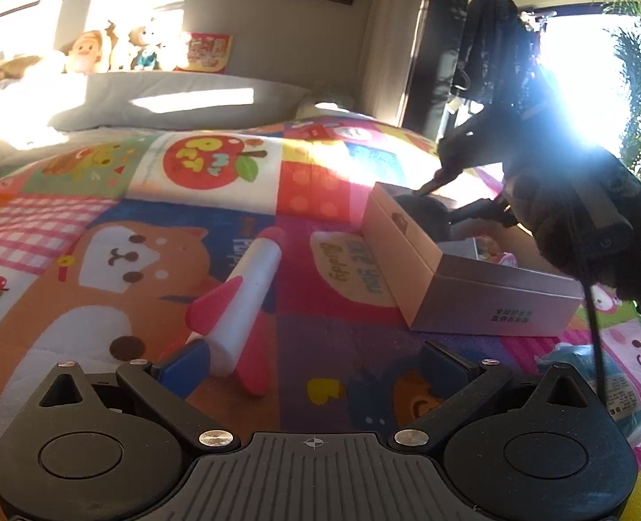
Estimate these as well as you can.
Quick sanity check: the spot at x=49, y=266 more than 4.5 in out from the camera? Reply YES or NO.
YES

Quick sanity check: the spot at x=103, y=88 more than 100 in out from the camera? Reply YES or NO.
NO

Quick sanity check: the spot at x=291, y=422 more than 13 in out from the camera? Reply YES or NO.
NO

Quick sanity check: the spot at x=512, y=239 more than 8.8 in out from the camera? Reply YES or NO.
YES

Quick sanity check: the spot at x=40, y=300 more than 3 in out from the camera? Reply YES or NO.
YES

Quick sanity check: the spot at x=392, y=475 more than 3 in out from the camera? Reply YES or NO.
NO

